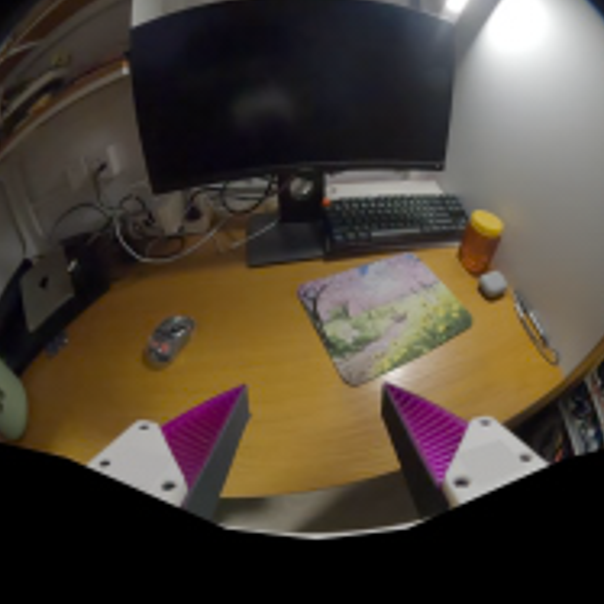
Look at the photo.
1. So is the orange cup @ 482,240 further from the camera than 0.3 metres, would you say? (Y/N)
Y
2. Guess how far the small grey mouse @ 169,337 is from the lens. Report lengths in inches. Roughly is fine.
16 inches
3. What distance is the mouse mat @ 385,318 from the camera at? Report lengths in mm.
463 millimetres
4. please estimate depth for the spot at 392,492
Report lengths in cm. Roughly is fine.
94 centimetres
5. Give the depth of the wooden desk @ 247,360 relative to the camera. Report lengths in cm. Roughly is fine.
43 centimetres
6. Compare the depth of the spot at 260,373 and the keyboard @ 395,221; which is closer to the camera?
The spot at 260,373
